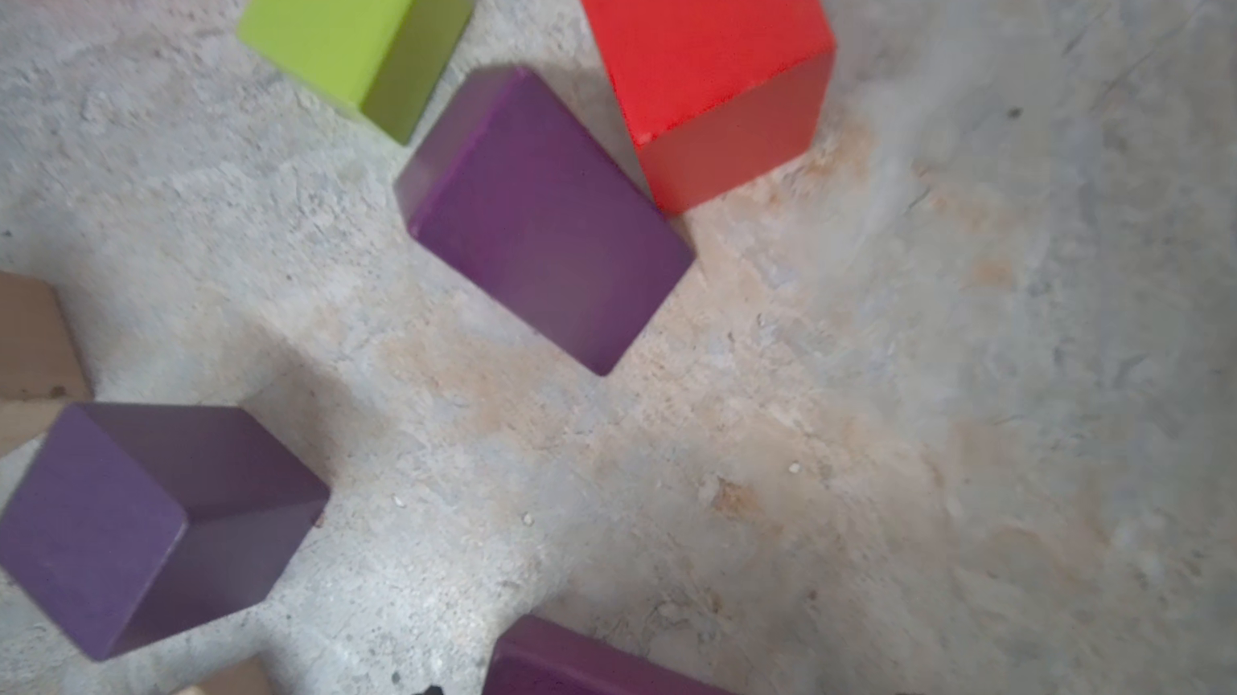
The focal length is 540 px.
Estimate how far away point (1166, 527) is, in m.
0.092
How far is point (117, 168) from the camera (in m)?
0.122
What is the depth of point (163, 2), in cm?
12.0
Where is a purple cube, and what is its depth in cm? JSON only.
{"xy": [161, 510], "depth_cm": 8.6}
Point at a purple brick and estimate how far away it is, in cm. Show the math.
Pixel: (520, 202)
Edges: (488, 293), (598, 145)
Span in pixels = √((598 - 488)² + (293 - 145)²) = 184 px
True span ≈ 2.8 cm
Distance from the camera = focal length × true span / span in pixels = 540 × 2.8 / 184 = 8.2 cm
